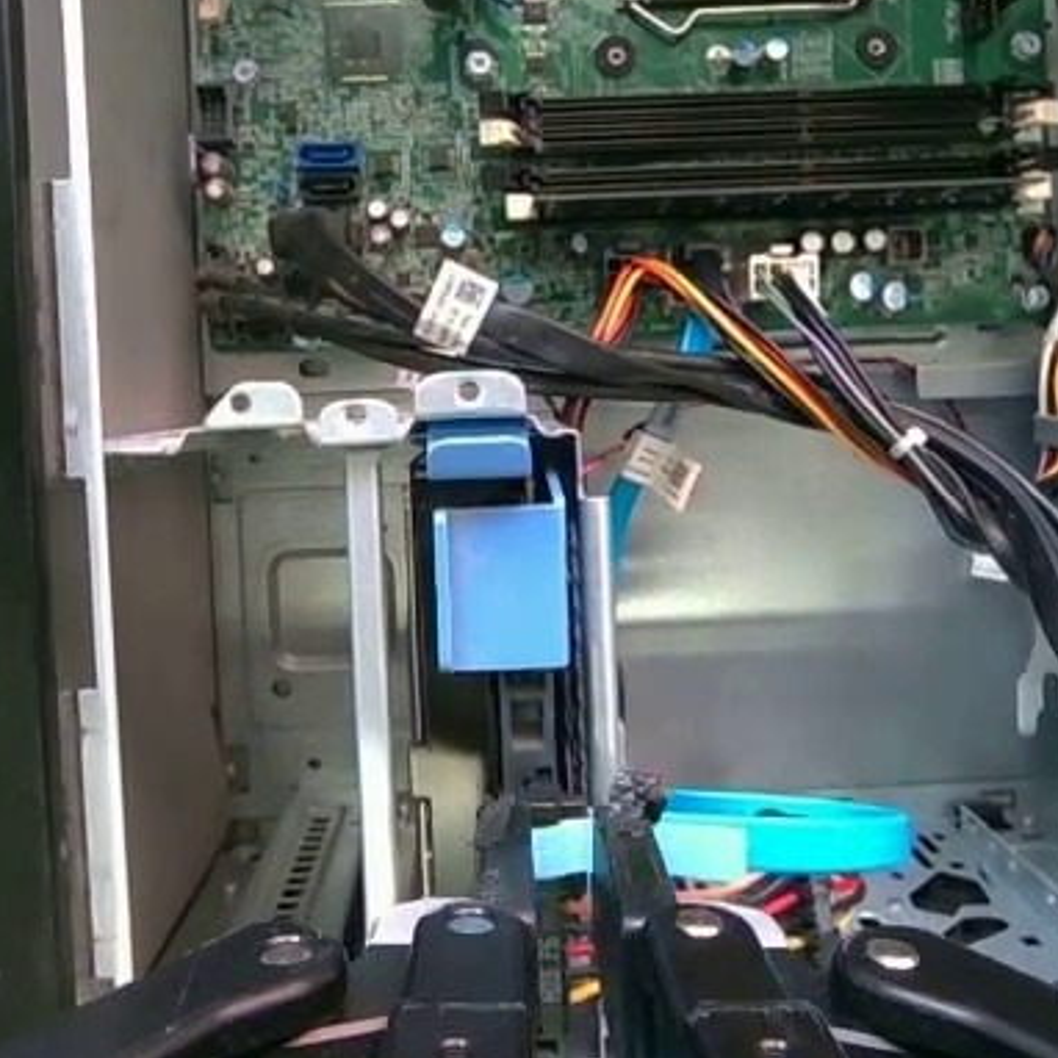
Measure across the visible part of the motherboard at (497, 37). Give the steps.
Physical span: about 24.4 cm
Edges: (195, 37), (1045, 37)
Span in the image = 1045 - 195 = 850 px
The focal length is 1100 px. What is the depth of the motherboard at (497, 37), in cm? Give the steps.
Depth = focal length * physical span / span in the image = 1100 * 24.4 / 850 = 31.6 cm
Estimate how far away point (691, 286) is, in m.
0.28
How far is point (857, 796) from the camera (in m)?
0.34
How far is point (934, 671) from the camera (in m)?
0.34
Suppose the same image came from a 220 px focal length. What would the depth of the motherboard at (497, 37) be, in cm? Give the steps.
Depth = focal length * physical span / span in the image = 220 * 24.4 / 850 = 6.3 cm
